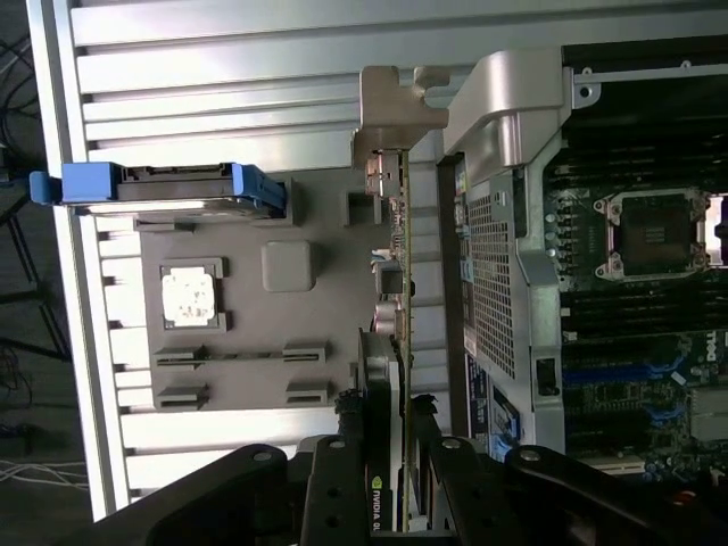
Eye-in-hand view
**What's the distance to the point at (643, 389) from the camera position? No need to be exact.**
387 mm.

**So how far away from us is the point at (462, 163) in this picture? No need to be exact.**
350 mm.

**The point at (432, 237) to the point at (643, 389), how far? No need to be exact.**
226 mm.

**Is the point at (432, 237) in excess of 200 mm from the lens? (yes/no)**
Yes.

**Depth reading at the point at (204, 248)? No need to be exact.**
390 mm.

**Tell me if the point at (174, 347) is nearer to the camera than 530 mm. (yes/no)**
Yes.

